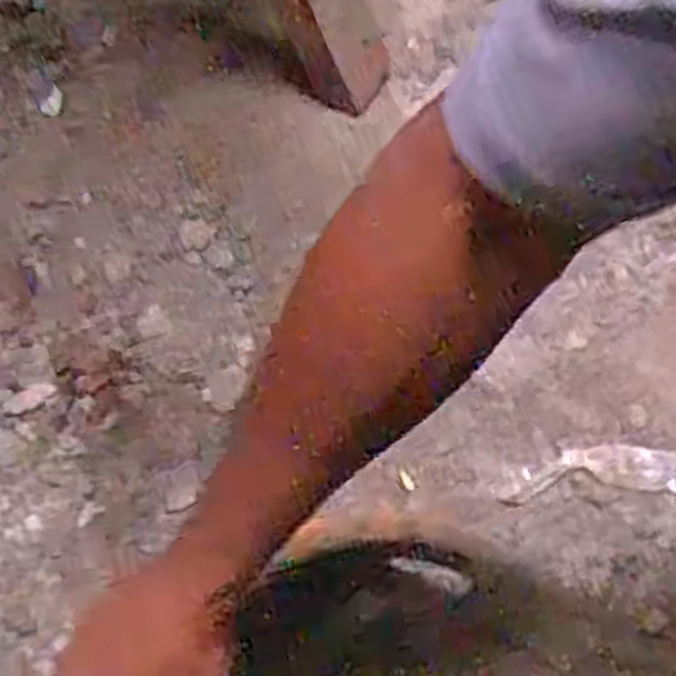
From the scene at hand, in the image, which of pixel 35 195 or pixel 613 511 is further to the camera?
pixel 35 195

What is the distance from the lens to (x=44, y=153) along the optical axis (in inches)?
38.88

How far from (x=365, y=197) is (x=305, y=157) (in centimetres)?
7.3

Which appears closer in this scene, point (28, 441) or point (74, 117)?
point (28, 441)

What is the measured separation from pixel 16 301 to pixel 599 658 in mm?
595

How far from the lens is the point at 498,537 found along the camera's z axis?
81.5 centimetres

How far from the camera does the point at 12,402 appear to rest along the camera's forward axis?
0.88 meters

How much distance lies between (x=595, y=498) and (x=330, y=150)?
17.65 inches

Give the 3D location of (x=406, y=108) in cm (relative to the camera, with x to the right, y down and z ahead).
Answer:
(7.4, -25.1, 103.8)

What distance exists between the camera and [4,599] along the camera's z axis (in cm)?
80.0

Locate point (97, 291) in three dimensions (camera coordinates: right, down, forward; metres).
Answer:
(-0.225, -0.045, 0.929)

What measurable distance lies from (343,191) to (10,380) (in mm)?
367

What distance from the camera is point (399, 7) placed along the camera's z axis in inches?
41.83

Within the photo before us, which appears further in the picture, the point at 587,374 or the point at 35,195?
the point at 35,195

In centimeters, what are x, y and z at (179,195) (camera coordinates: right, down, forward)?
(-15.6, -14.2, 95.7)

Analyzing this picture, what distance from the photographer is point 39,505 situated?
83.8 centimetres

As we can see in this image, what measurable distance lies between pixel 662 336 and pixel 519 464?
0.594 feet

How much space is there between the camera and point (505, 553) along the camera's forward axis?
811mm

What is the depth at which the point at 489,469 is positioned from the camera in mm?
841

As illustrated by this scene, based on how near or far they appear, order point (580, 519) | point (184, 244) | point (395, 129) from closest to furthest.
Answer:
point (580, 519) < point (184, 244) < point (395, 129)

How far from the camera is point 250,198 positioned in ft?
3.18

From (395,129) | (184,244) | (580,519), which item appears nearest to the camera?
(580,519)
